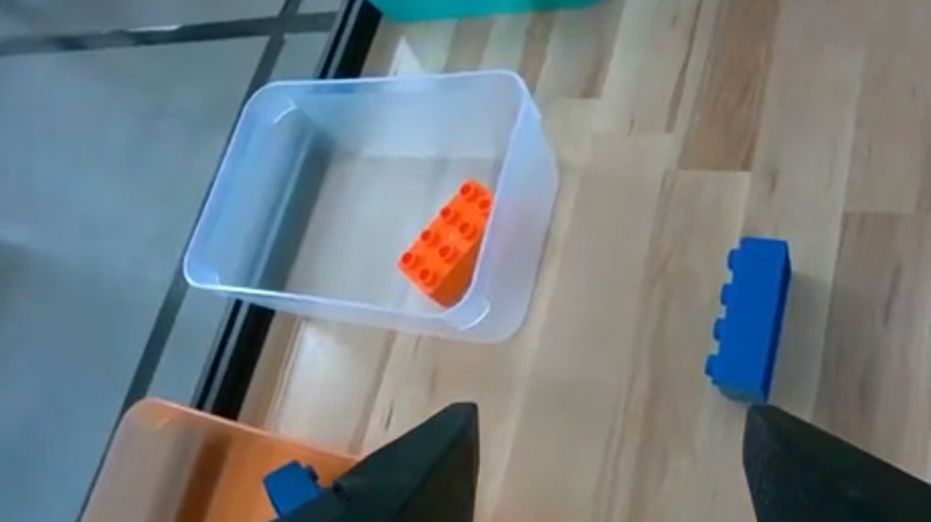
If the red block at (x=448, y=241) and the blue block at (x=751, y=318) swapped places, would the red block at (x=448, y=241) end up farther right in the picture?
yes
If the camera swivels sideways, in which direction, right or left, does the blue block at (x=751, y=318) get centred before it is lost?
right
